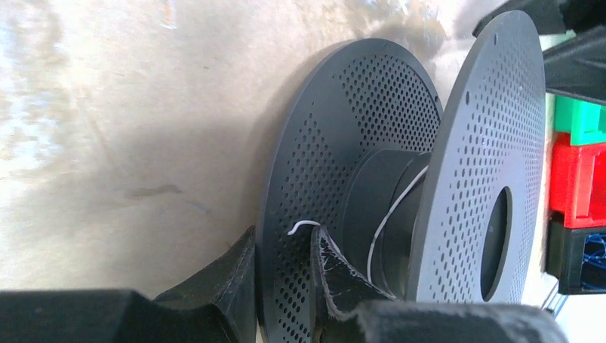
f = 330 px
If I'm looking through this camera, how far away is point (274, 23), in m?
Close to 0.143 m.
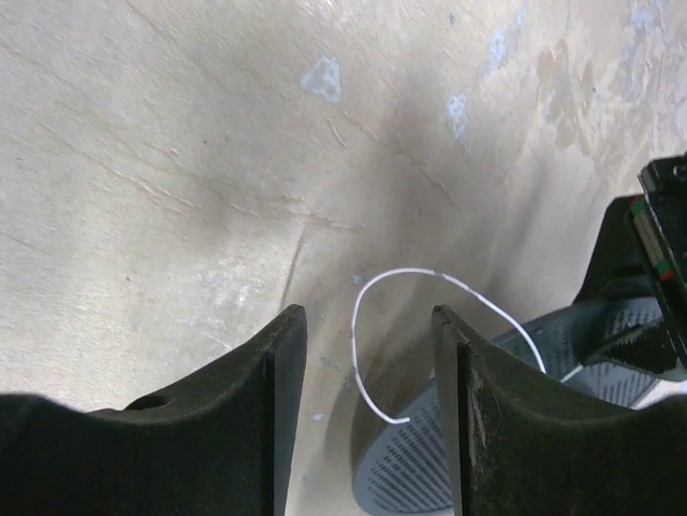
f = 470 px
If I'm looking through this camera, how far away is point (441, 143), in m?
Close to 0.213 m.
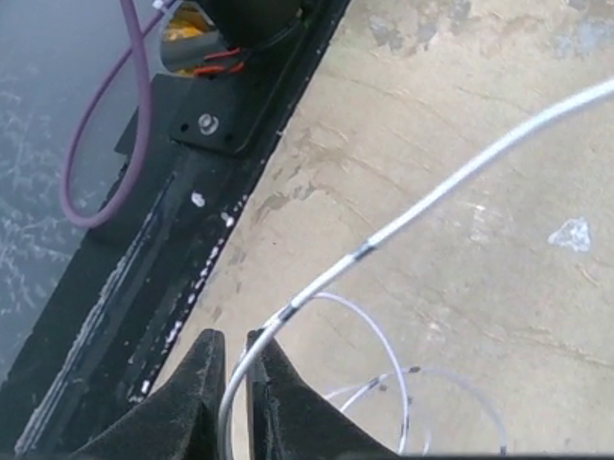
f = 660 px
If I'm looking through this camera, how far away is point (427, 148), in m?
Close to 0.360 m.
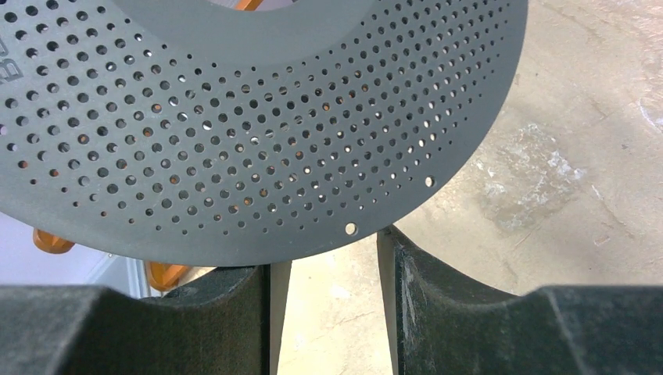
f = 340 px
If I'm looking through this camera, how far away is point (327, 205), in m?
Close to 0.097 m.
